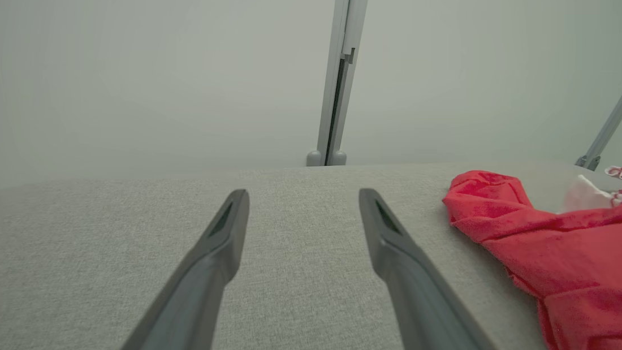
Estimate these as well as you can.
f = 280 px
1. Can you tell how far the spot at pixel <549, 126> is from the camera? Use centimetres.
around 90.4 centimeters
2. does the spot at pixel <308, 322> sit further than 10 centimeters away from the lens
yep
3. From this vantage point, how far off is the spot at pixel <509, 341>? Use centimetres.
around 19.9 centimeters
